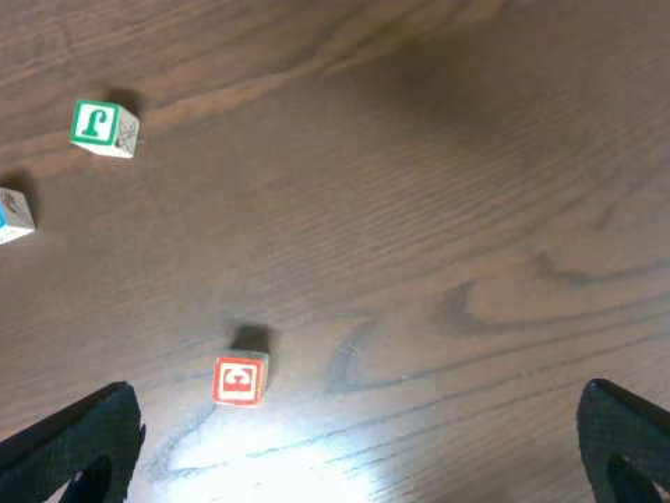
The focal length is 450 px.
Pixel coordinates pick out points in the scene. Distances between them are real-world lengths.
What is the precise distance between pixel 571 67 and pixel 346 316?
9.86 inches

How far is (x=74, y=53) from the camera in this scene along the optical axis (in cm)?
34.2

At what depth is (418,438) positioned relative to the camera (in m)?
0.32

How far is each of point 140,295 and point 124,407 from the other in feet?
0.84

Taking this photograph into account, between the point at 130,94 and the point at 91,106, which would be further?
the point at 130,94

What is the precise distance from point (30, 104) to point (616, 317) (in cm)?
45.9

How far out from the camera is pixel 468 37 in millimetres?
334

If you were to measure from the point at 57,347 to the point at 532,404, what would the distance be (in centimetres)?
34.4

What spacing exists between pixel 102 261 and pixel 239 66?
17.5 cm

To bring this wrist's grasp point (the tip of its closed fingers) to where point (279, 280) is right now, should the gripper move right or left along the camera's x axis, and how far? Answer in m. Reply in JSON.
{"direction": "left", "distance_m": 0.043}

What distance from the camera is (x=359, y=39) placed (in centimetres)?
33.6

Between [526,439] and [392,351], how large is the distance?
116 mm

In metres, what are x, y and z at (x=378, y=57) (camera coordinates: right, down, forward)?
(0.033, -0.144, 0.335)

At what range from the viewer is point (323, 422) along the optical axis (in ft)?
1.06

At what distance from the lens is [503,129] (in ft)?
1.08

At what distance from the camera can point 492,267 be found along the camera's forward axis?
0.33m

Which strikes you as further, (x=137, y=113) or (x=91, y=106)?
(x=137, y=113)

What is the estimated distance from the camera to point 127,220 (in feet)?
1.10

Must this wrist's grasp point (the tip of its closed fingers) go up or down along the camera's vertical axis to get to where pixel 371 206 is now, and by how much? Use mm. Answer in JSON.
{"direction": "up", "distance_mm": 67}

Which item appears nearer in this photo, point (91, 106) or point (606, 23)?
point (91, 106)

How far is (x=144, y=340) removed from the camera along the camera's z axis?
330 millimetres

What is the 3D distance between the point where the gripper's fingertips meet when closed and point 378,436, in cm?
25.0

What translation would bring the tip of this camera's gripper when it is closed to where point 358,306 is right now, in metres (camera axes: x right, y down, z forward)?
(0.013, 0.005, 0.232)

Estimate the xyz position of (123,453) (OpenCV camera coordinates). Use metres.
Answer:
(-0.043, 0.041, 0.094)

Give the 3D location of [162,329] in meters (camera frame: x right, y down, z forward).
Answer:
(-0.123, 0.056, 0.330)
